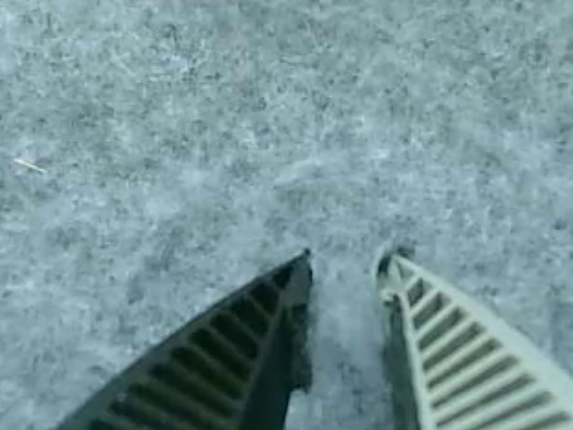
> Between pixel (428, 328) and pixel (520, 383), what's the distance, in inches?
0.6 inches
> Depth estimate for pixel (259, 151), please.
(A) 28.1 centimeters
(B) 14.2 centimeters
B
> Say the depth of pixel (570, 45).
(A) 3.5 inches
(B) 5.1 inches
B
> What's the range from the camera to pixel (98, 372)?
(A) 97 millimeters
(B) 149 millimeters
B
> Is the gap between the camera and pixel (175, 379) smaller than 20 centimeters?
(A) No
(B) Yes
B
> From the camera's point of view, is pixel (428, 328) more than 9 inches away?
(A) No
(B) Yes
A
